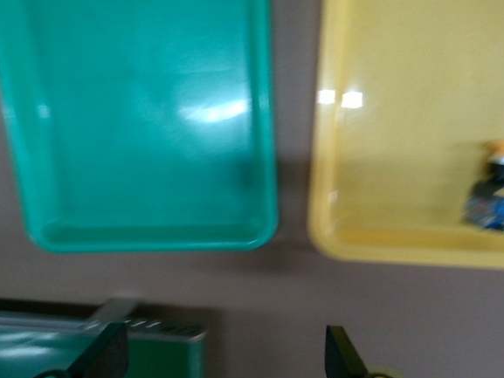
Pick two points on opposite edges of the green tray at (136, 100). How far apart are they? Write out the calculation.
Physical span ≈ 25.2 cm
Edge pixels: (6, 126), (271, 122)
Span in the image = √((271 − 6)² + (126 − 122)²) = 265 px
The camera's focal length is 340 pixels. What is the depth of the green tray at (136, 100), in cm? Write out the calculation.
Depth = focal length × physical span / span in the image = 340 × 25.2 / 265 = 32.3 cm
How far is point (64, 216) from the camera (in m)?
0.359
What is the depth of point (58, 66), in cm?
32.5
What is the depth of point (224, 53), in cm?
30.9
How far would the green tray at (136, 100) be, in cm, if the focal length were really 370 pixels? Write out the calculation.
Depth = focal length × physical span / span in the image = 370 × 25.2 / 265 = 35.2 cm
